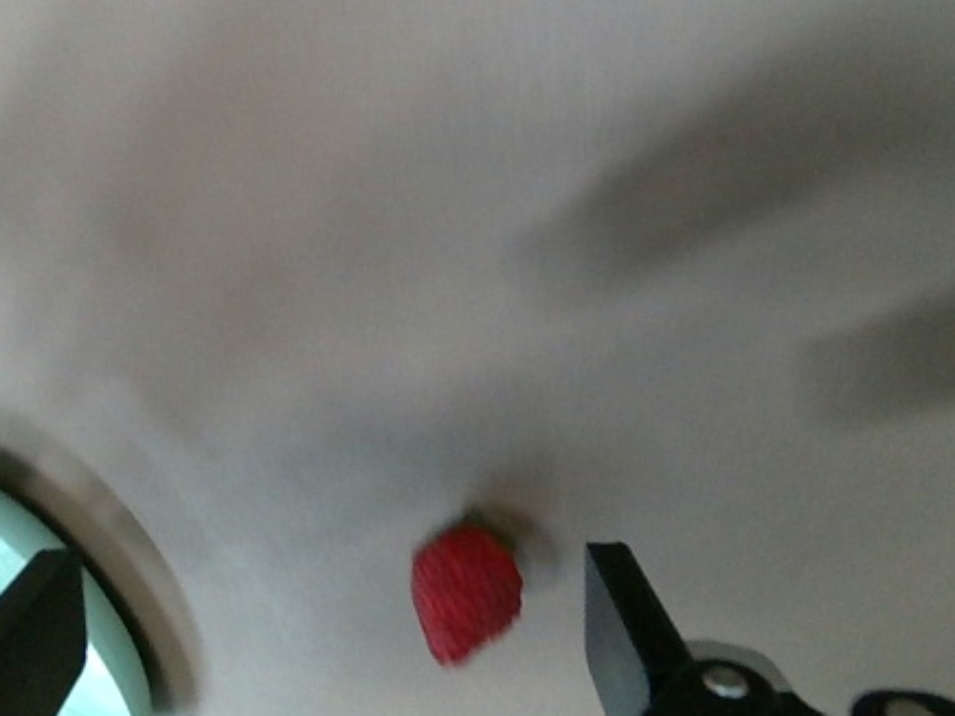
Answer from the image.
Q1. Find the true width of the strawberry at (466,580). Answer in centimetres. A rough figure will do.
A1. 3

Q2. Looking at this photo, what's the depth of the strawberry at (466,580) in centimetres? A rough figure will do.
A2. 24

